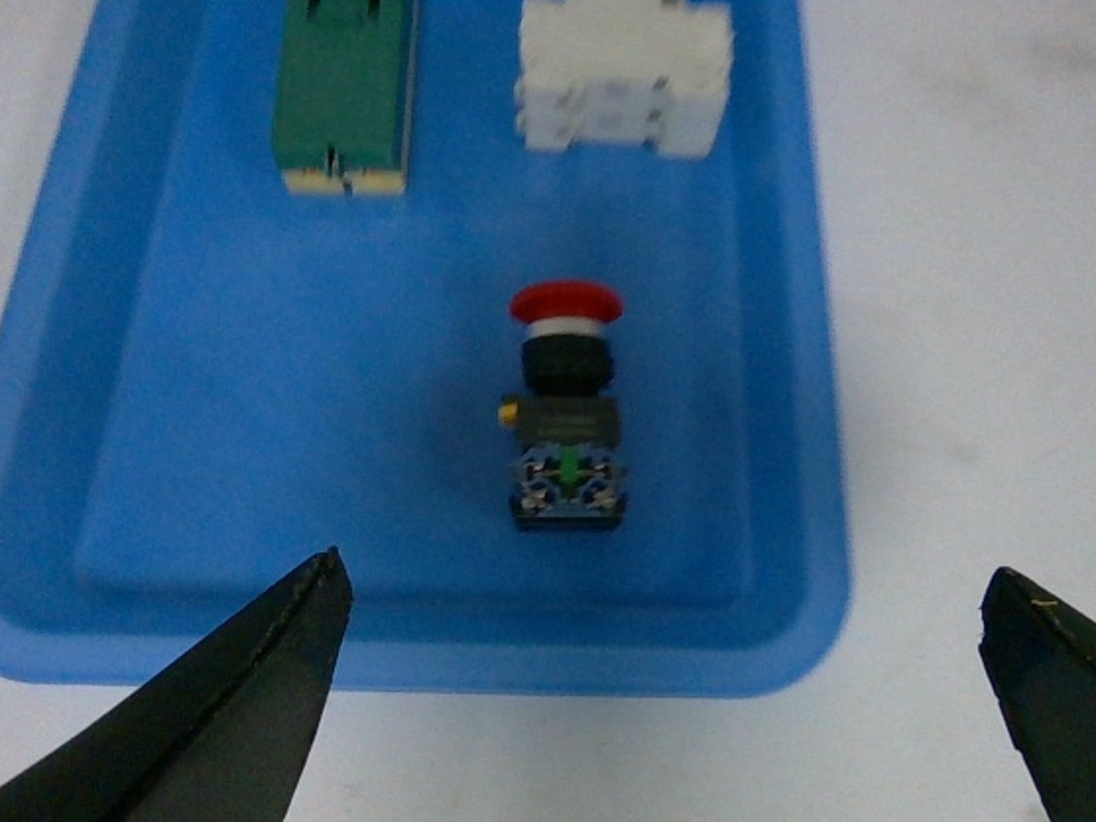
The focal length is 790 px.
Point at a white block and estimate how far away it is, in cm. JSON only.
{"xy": [622, 77], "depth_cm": 27.9}
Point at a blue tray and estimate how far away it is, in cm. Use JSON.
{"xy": [191, 406], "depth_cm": 26.7}
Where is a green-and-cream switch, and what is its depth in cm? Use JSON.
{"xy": [349, 71], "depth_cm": 28.0}
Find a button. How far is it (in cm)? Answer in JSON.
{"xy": [567, 413], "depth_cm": 23.8}
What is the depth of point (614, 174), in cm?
30.7
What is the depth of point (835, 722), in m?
0.249
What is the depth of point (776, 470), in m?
0.255
